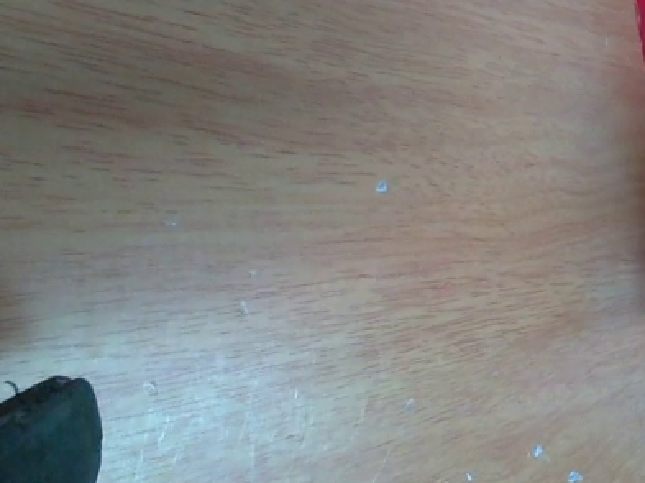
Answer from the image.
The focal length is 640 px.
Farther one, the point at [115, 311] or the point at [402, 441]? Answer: the point at [402, 441]
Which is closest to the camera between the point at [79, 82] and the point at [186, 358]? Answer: the point at [79, 82]
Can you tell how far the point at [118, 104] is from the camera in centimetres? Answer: 12.0 centimeters
